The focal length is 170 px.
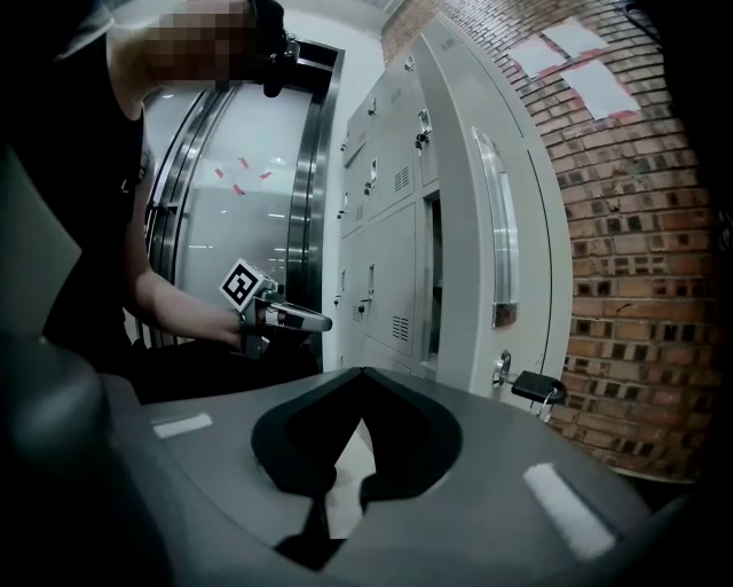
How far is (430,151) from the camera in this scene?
0.372 meters

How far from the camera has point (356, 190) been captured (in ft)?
2.533

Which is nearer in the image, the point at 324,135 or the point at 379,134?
the point at 379,134

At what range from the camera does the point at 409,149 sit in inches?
17.33

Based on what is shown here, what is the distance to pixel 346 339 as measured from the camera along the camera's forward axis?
0.816m

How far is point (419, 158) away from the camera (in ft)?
1.336

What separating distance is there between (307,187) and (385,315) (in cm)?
94.7

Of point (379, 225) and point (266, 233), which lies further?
point (266, 233)

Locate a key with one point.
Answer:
(535, 386)

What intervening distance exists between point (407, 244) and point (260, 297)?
0.376 metres

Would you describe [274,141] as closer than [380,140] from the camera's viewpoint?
No

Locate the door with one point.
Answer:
(494, 229)

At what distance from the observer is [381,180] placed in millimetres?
578

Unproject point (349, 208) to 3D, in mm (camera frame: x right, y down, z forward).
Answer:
(-87, -419, 833)

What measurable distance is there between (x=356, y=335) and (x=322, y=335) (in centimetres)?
27.6

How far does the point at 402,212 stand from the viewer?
47.8 cm

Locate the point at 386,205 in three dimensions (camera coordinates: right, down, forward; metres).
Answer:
(0.067, -0.286, 0.551)

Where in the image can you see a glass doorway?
(247, 194)

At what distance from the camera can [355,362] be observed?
724 millimetres

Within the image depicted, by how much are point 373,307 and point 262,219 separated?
857 millimetres

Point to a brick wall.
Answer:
(624,286)
